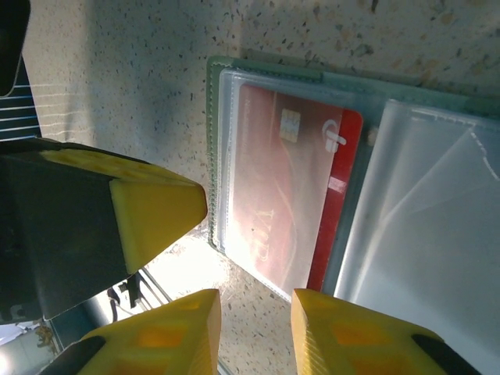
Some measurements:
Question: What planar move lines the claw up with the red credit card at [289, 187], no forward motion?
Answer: Right: 0.5 in, up: 0.8 in

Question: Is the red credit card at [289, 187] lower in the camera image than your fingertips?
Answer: No

